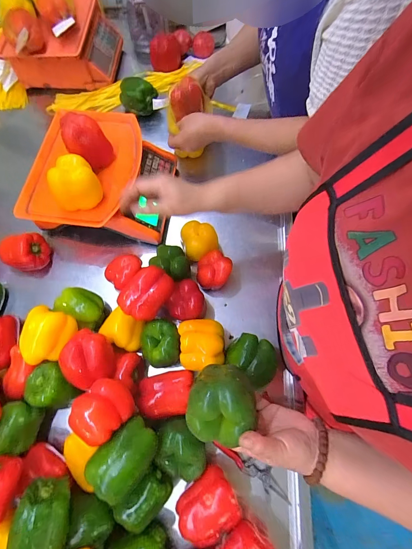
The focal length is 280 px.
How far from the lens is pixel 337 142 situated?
0.902ft

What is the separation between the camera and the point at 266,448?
13.17 inches

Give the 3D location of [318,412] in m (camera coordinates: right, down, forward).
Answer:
(0.195, 0.238, 0.508)

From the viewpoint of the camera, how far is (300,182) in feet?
1.474

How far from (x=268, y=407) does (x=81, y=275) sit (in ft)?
1.535

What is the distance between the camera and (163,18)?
0.848 meters

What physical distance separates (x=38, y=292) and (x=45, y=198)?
208 millimetres

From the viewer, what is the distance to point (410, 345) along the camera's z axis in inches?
8.85

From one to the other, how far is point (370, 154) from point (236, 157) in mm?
533

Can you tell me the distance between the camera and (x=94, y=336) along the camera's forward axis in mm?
448

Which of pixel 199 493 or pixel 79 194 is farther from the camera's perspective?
pixel 79 194

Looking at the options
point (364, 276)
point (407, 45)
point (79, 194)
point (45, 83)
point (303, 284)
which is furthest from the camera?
point (45, 83)

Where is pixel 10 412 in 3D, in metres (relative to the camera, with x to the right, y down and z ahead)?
(-0.321, 0.223, 0.456)

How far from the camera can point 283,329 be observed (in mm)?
503

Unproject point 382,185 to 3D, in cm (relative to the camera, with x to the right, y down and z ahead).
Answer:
(14.7, -7.6, 23.4)

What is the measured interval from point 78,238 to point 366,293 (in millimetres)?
649

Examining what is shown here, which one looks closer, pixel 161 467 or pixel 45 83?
pixel 161 467

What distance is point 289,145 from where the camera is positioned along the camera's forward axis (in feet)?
1.773

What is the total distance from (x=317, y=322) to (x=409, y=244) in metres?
0.113

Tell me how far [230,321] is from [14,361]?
423 mm

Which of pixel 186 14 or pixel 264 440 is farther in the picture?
pixel 186 14

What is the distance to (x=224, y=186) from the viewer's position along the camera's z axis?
434 mm

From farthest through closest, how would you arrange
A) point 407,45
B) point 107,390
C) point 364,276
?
point 107,390
point 364,276
point 407,45
